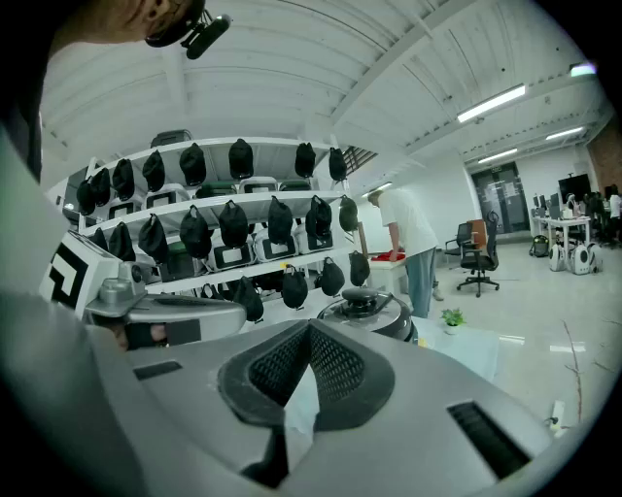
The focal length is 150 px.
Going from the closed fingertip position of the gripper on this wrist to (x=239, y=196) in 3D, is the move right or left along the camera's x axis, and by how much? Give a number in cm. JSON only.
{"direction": "left", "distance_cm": 39.0}

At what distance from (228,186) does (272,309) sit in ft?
3.290

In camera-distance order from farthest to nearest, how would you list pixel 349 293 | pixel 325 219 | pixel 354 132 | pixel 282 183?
1. pixel 354 132
2. pixel 282 183
3. pixel 325 219
4. pixel 349 293

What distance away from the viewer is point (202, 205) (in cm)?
67.8

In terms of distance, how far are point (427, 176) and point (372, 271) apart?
11.694ft

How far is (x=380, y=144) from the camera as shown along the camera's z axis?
2252 millimetres

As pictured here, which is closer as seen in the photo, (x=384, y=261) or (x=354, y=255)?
(x=354, y=255)

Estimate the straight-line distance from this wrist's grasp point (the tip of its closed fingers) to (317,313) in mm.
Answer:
948

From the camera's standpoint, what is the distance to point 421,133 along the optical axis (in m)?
1.991

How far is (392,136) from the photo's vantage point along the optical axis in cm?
217.1

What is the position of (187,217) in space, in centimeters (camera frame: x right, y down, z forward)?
(-59.9, -14.7, 58.8)

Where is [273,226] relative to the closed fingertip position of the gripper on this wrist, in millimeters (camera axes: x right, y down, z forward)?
(-187, -168, 670)

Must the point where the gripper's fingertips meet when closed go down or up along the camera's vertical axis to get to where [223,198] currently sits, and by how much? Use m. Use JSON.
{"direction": "up", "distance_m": 0.328}

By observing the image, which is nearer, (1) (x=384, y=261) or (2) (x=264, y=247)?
(2) (x=264, y=247)

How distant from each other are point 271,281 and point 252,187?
1.364 meters

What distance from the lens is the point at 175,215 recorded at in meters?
0.660

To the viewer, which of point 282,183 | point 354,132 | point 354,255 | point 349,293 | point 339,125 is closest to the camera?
point 349,293

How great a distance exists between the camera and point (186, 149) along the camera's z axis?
0.590 meters

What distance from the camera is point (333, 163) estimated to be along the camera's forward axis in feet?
3.236

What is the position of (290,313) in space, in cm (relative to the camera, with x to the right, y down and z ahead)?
(-14.1, 47.7, 101.1)

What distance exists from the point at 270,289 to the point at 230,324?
2.058 meters

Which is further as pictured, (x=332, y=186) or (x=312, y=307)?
(x=332, y=186)

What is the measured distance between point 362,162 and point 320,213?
12.659ft

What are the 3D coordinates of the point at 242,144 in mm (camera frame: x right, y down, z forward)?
(-388, -602, 701)

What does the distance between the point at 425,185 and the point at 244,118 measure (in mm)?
4235

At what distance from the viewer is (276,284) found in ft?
6.498

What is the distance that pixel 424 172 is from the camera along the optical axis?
304.8 cm
